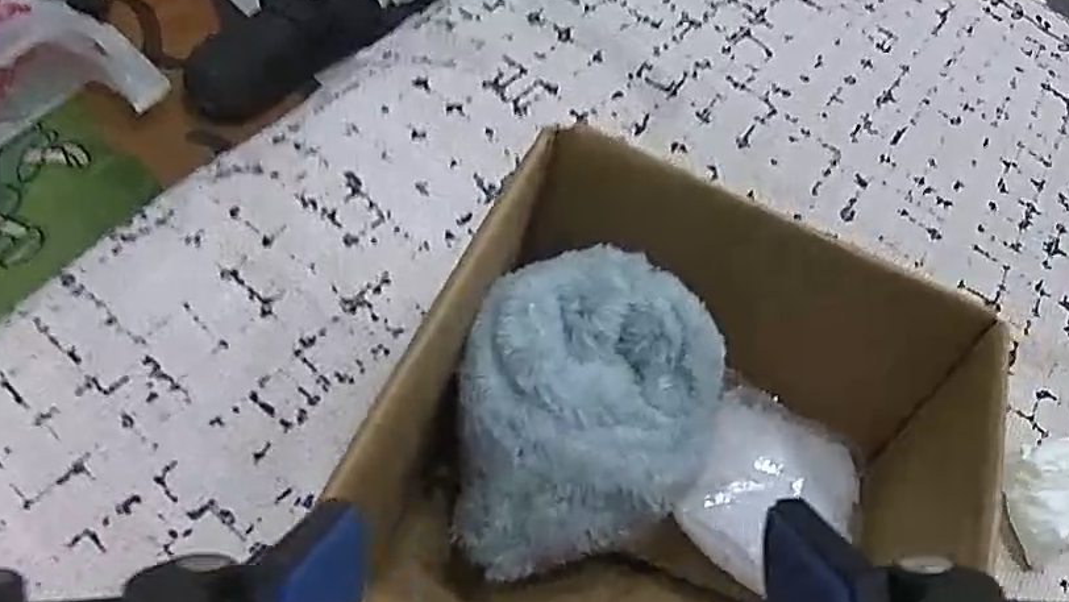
Suppose I mirror this picture across its horizontal axis. Would the cardboard box at (866, 348) then appear on the left or right?
right
Could the gripper sweep through the whole right half of the photo and hit the part of the cardboard box at (866, 348)?
yes
